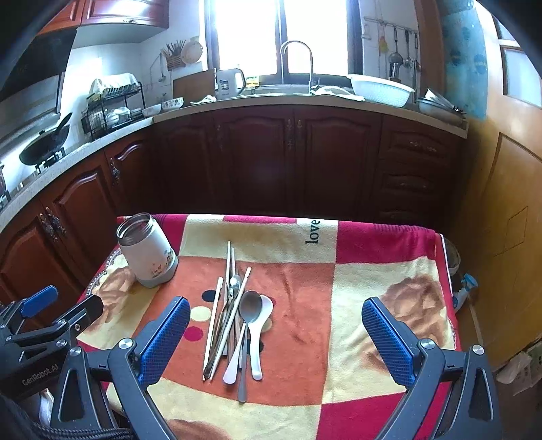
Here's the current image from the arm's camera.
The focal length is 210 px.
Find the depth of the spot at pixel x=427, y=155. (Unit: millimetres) Its depth is about 760 mm.
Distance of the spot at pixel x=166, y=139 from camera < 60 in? yes
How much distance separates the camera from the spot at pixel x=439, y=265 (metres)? It's roughly 0.343 m from the lens.
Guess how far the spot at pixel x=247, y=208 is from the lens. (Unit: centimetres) Maybe 122.9 cm.
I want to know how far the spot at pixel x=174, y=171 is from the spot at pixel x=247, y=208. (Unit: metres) About 0.517 m.
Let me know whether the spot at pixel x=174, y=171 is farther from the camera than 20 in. yes
